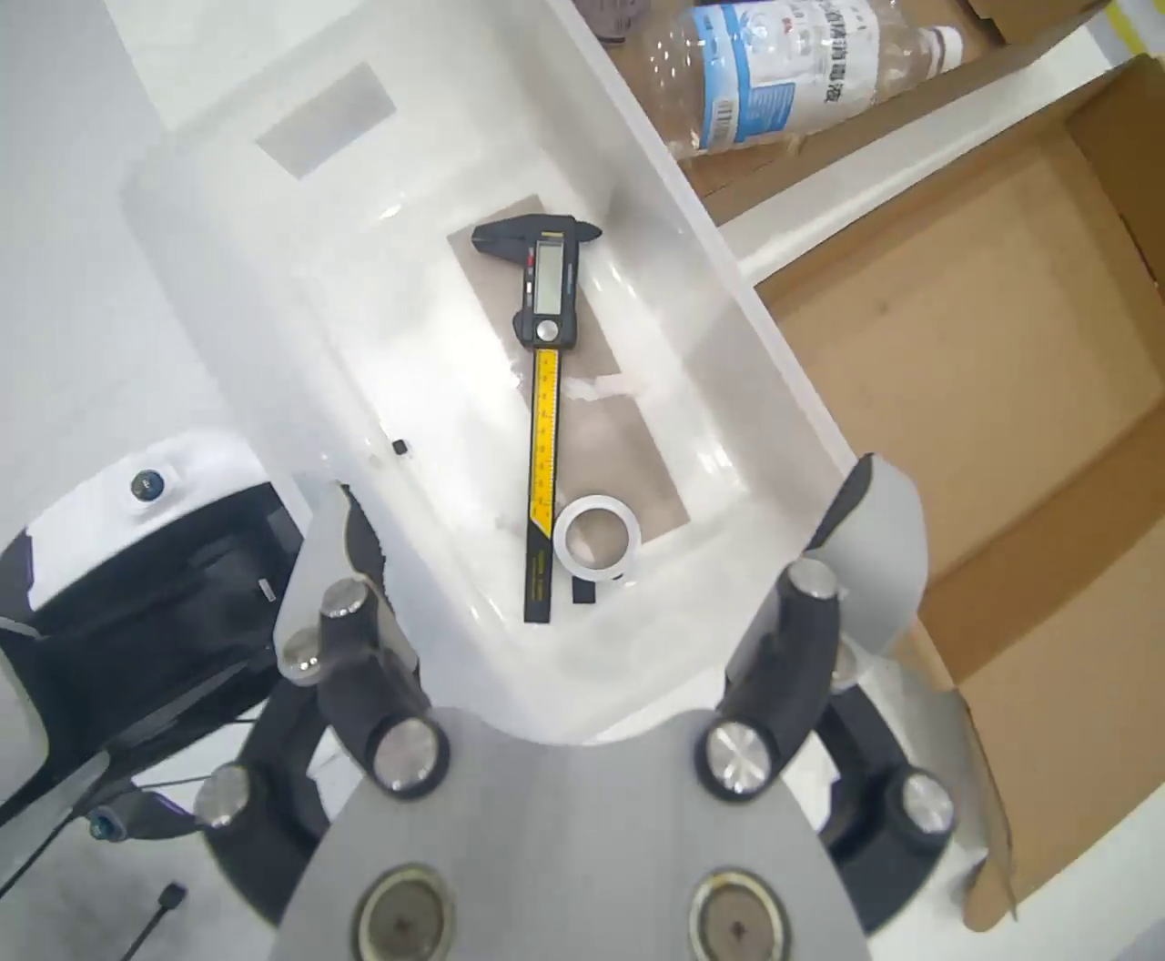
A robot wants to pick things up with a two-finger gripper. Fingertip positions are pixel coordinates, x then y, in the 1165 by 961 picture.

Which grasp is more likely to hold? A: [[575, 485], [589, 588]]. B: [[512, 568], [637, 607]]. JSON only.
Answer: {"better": "A", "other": "slips"}

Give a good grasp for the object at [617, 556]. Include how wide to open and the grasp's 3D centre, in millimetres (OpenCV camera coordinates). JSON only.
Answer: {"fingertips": [[538, 547], [655, 522]], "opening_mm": 70, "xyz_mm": [10, 43, 257]}

